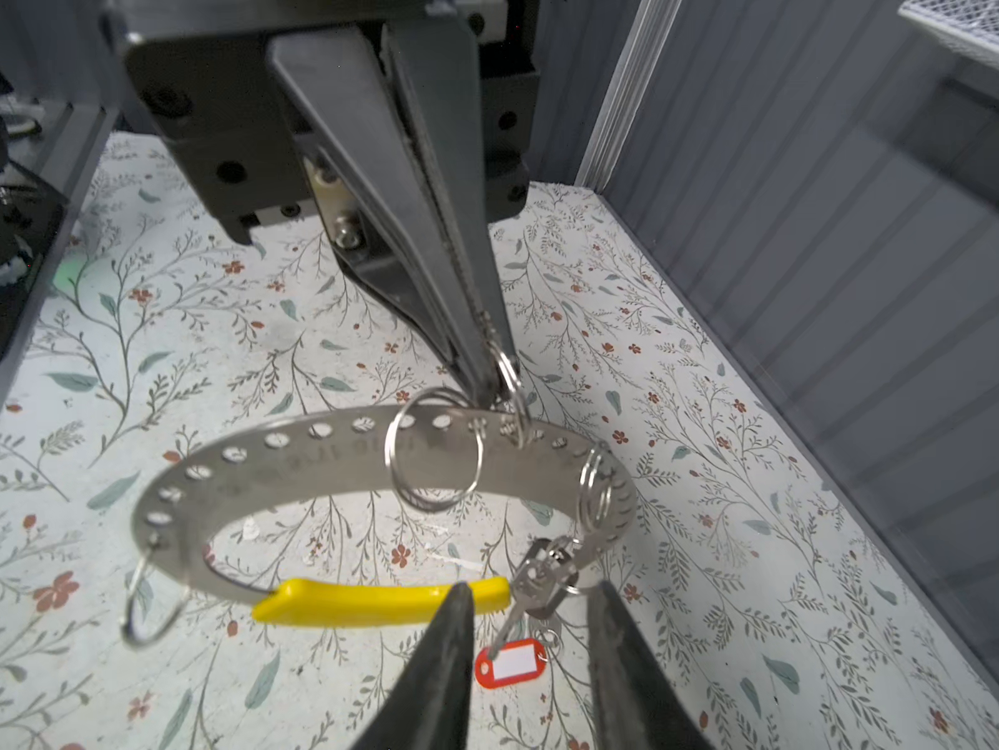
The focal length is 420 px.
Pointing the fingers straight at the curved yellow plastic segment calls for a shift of 6.1cm left and 2.5cm down.
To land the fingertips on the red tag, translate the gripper 0.7cm left, 20.5cm down and 10.6cm forward.
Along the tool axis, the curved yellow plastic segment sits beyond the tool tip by 1.6cm.
